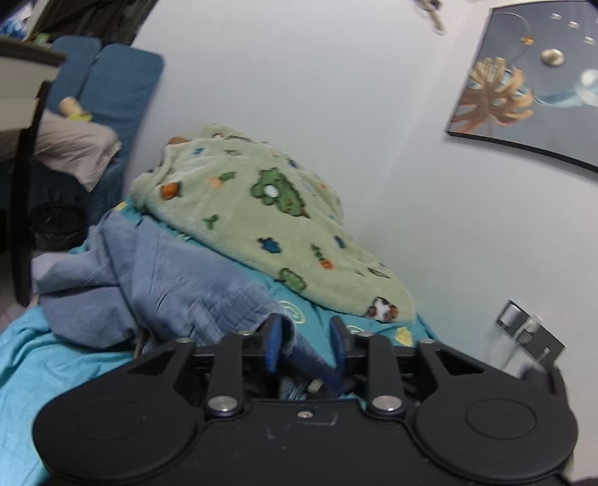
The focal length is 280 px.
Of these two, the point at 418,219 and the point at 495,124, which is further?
the point at 418,219

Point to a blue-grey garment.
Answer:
[168, 276]

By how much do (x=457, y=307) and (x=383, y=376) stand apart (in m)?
0.899

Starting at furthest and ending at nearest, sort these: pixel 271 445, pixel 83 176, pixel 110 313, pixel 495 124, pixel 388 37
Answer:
1. pixel 388 37
2. pixel 495 124
3. pixel 83 176
4. pixel 110 313
5. pixel 271 445

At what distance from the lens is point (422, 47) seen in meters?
1.079

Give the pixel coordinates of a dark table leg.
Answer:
(25, 187)

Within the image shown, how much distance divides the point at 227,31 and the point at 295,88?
1.391 ft

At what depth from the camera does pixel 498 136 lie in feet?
2.533

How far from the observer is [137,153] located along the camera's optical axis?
100.2 centimetres

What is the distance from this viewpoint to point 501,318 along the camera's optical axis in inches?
25.25

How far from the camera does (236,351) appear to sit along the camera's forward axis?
0.288ft

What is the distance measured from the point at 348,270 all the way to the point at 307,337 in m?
0.294

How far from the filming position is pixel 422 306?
956mm

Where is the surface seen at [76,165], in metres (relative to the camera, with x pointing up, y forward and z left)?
(0.262, 0.569, 0.669)

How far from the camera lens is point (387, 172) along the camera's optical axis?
1355 mm

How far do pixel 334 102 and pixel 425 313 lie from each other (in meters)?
0.987

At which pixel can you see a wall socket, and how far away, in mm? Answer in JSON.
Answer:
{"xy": [524, 325], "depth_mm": 564}

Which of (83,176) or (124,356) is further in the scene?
(83,176)

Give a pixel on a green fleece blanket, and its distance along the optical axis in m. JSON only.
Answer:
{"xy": [261, 209], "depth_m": 0.704}

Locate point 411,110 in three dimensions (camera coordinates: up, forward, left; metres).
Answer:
(0.754, 1.233, -0.550)

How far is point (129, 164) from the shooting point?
1010mm
